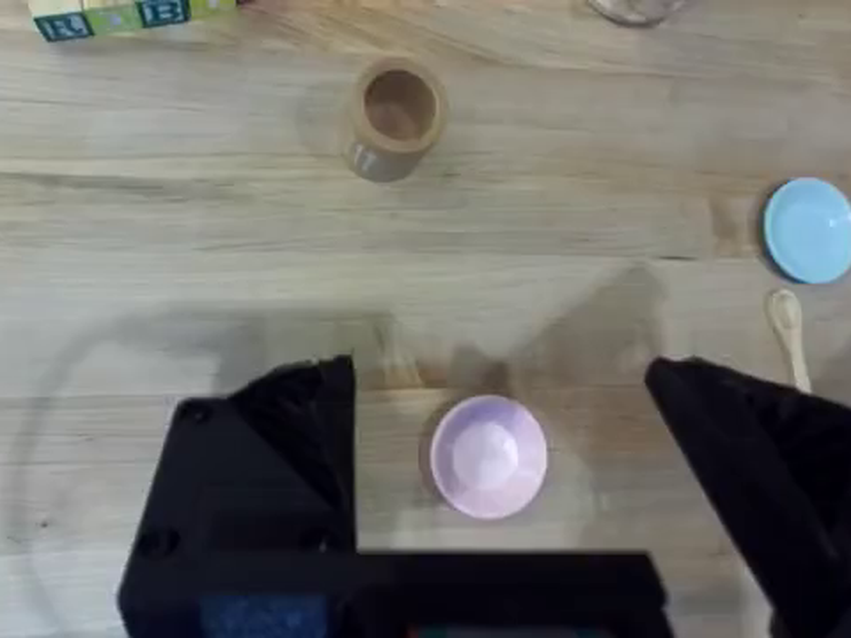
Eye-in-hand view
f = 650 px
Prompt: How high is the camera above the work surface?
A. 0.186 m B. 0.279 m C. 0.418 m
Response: C

